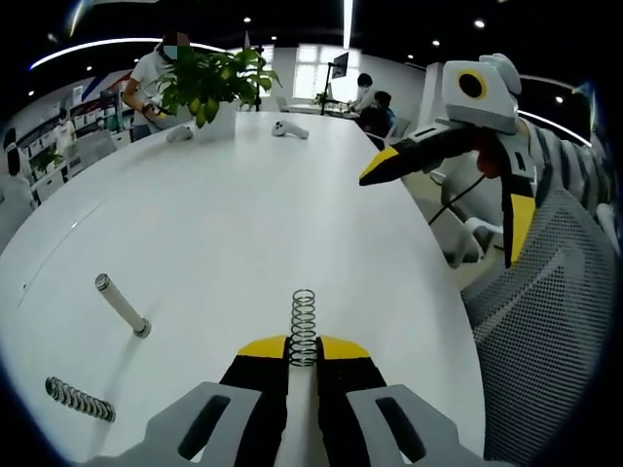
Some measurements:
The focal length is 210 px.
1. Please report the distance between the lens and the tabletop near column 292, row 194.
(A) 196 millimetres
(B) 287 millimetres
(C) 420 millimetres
(B)
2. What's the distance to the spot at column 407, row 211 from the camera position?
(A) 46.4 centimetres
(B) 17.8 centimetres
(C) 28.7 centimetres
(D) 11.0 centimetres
(C)
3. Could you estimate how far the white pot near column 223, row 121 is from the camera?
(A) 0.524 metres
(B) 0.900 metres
(A)
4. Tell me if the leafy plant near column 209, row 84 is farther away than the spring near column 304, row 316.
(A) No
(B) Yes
(B)
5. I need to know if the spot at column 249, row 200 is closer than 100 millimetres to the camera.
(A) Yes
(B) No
(B)
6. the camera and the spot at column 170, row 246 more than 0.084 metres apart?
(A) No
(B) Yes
(B)
